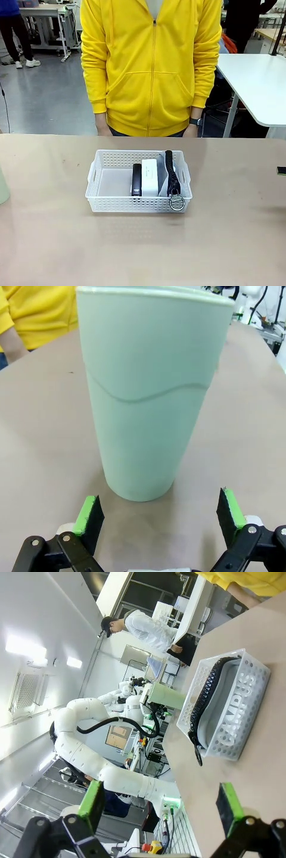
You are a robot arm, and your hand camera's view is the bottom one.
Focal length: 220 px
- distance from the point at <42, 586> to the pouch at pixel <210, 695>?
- roughly 259 centimetres
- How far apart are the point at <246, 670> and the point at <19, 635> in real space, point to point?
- Roughly 250 centimetres in a straight line.
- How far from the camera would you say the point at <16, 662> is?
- 223 centimetres from the camera.
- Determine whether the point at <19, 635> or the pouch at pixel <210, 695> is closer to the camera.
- The pouch at pixel <210, 695> is in front.
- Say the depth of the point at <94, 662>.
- The camera is 519 centimetres from the point at <94, 662>.
